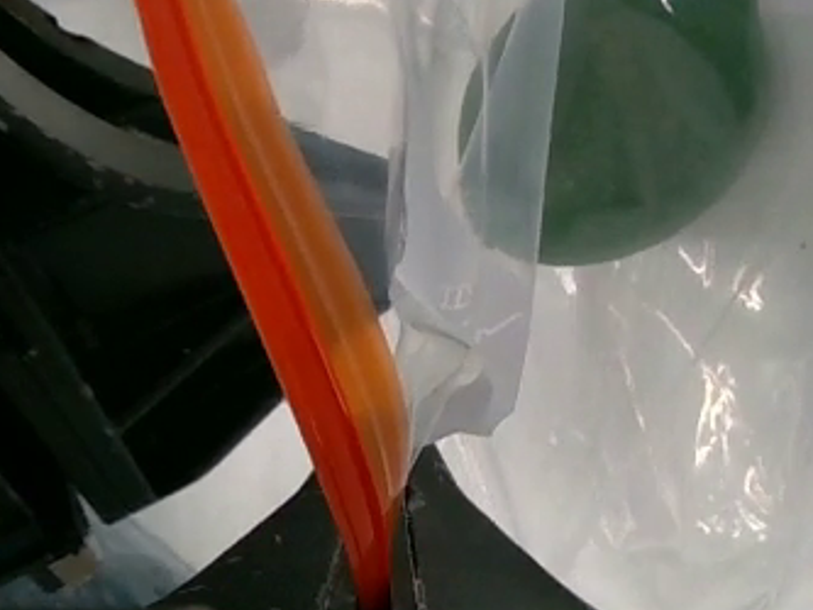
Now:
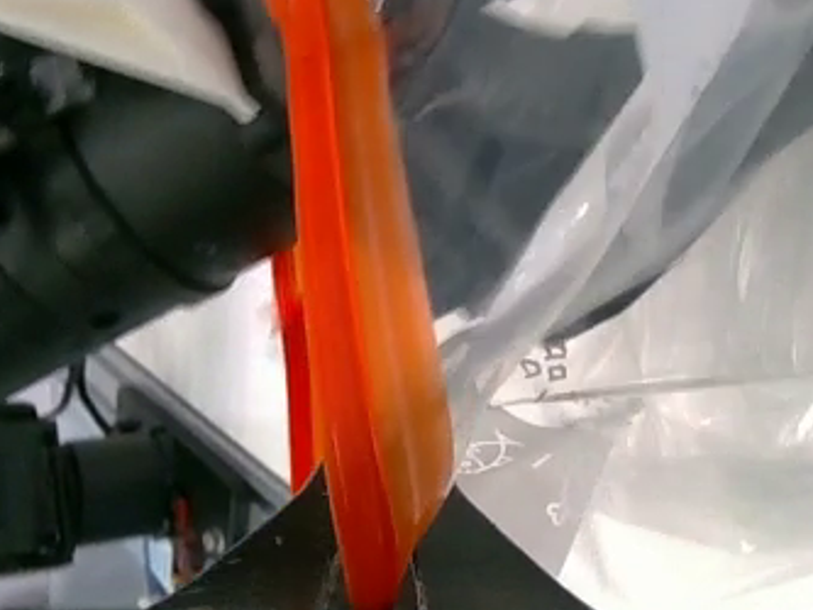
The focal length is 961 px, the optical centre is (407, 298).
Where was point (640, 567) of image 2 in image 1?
out of view
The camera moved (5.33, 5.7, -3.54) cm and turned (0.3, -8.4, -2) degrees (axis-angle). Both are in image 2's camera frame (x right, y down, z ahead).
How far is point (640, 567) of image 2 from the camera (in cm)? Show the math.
In image 1: out of view, so can't triangulate
Depth ≈ 27.3 cm
